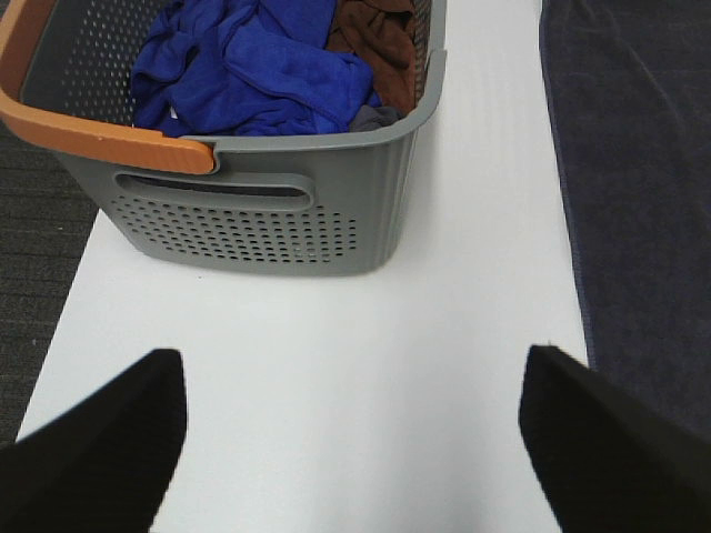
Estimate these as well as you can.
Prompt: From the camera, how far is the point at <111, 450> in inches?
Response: Close to 3.4 inches.

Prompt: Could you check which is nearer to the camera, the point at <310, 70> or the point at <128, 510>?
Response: Looks like the point at <128, 510>.

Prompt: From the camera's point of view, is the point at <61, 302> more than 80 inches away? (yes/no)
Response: No

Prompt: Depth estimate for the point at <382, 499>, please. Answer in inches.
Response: Its depth is about 15.0 inches.

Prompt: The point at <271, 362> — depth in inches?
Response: It's 16.9 inches away.

